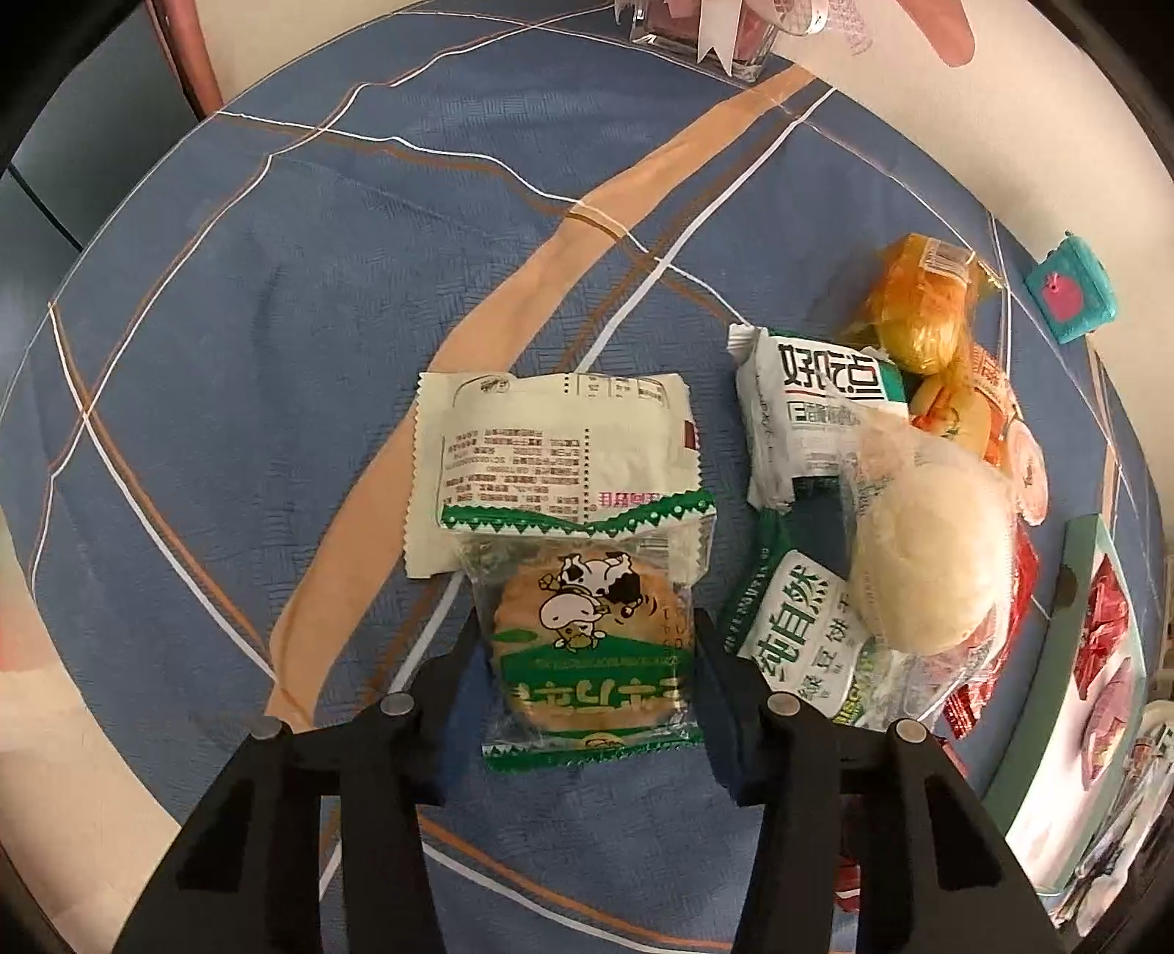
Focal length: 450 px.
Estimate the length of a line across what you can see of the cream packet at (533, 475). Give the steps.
True span ≈ 8.5 cm
Edges: (414, 475), (699, 475)
Apparent span = 699 - 414 = 285 px
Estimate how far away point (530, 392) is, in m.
0.122
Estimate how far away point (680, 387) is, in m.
0.137
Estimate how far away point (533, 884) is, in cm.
10.6
